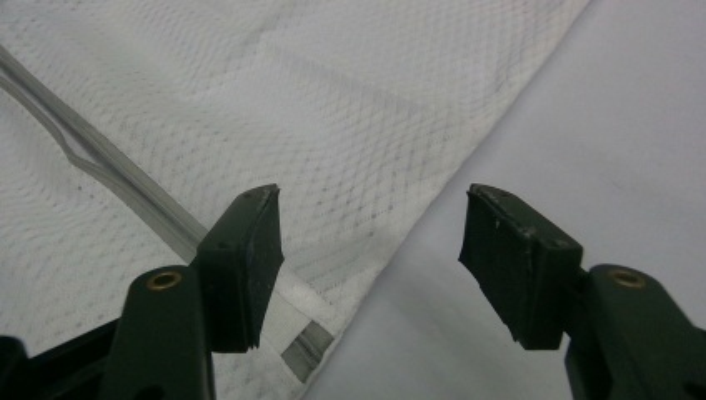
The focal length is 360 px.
Compare the depth of the point at (x=105, y=234) and the point at (x=292, y=40); which is closer to the camera?
The point at (x=105, y=234)
Please report the distance between the lens and the point at (x=492, y=149).
16.6 centimetres
How far away from the viewer does the point at (x=198, y=140) sit?
17.5 centimetres
Could you work out the distance between the point at (x=105, y=234) and the point at (x=292, y=40)?
13.9 centimetres
Depth estimate for the point at (x=54, y=240), please.
15.7 centimetres
Let me know the depth of the point at (x=393, y=152).
16.6 centimetres
